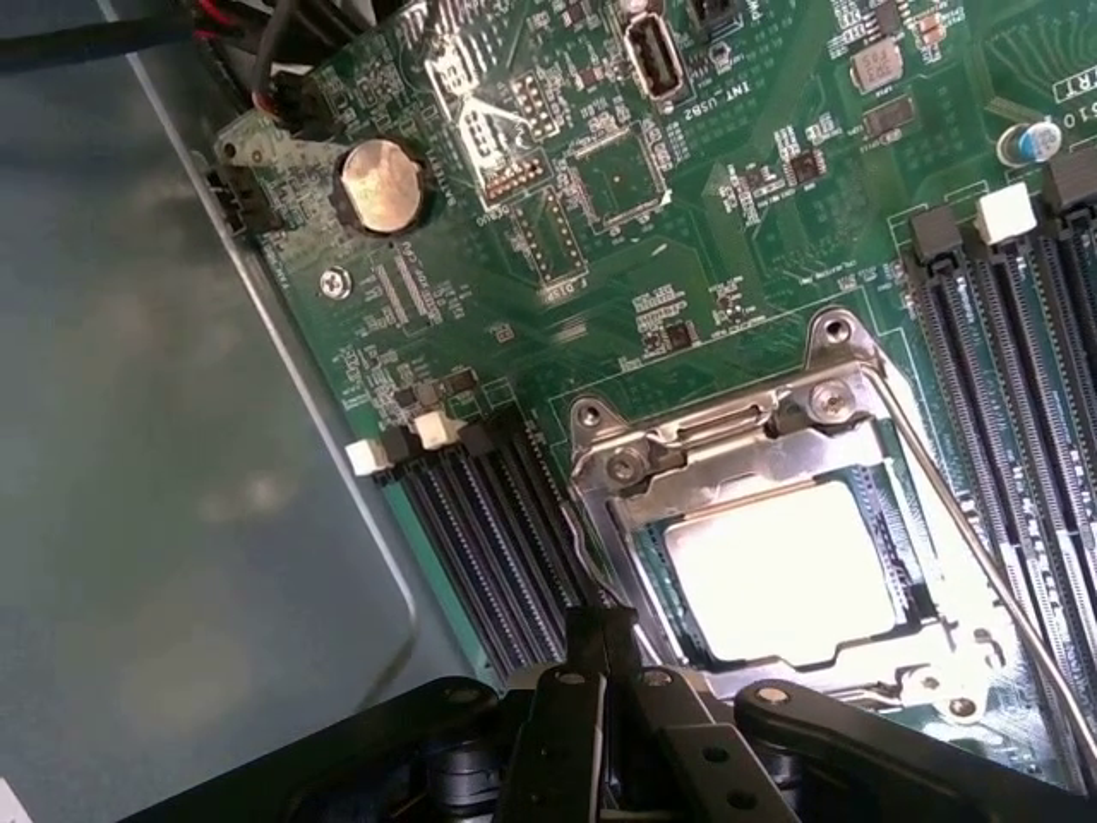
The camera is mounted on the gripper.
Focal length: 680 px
Question: Measure the width of the cpu from the image.
Answer: Approximately 4.3 centimetres.

Question: What's the distance between the cpu near [780, 575] and the motherboard socket near [729, 436]?
Answer: My estimate is 3.4 centimetres.

Question: The cpu is how far from the camera?
Answer: I'd estimate 15.1 centimetres.

